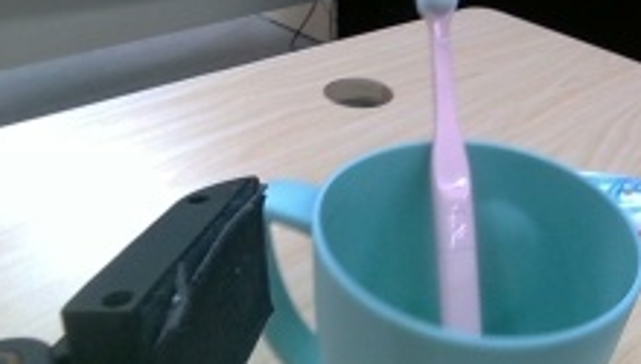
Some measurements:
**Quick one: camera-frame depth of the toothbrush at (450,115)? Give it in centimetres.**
I'd estimate 19.3 centimetres.

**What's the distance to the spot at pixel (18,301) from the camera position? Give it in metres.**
0.282 metres, roughly.

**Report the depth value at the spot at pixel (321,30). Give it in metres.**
The spot at pixel (321,30) sits about 2.152 metres away.

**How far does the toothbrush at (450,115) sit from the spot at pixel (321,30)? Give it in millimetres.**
The distance is about 2020 millimetres.

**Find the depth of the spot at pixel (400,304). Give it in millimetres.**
It's about 214 millimetres away.

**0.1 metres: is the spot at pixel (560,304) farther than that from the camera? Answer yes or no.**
Yes.

